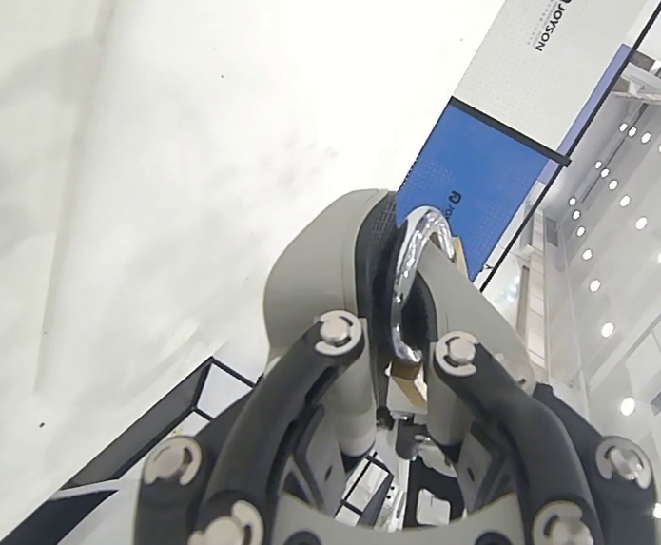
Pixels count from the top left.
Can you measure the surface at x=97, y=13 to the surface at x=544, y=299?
476.0 inches
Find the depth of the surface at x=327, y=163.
13.2 inches
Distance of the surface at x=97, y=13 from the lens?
4.5 inches
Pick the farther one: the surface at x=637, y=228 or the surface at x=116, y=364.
the surface at x=637, y=228
